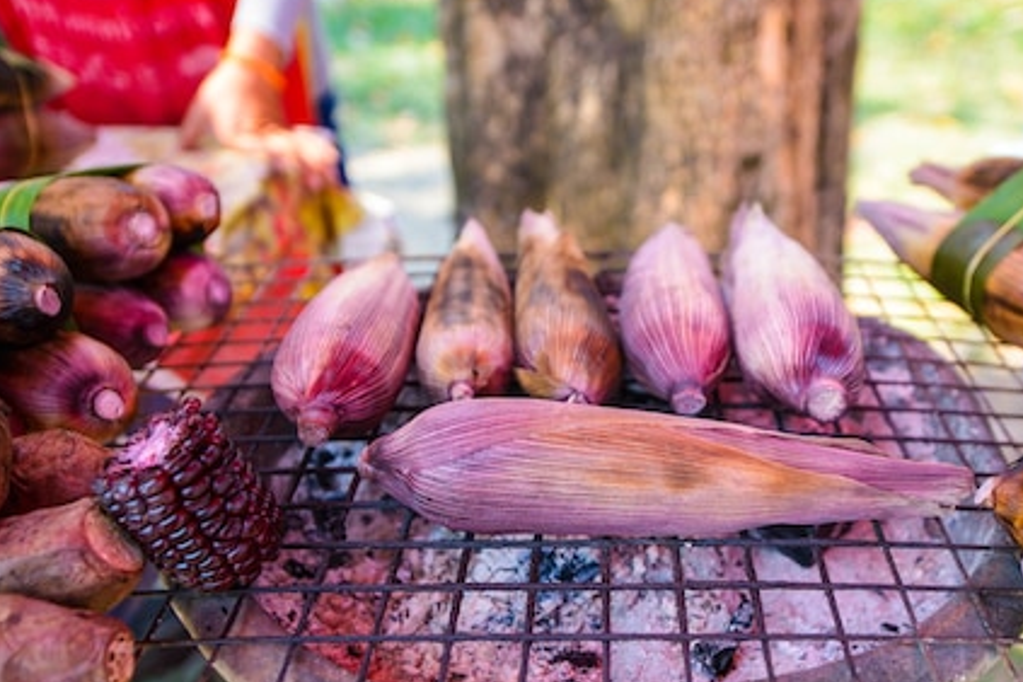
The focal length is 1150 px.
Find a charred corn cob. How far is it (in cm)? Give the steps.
Location: (639, 475)
Edges: (363, 460), (968, 489)
Apparent size = √((968 − 363)² + (489 − 460)²) = 606 px
Real size ≈ 20.5 cm
Distance = focal length × real size ÷ apparent size = 1150 × 20.5 ÷ 606 = 38.9 cm
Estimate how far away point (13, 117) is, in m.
0.53
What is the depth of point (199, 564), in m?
0.36
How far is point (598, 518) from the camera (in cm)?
38.7
